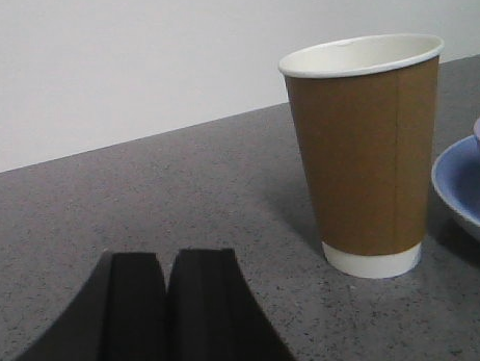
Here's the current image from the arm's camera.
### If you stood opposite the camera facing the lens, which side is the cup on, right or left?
left

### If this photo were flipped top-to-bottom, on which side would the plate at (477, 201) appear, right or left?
right

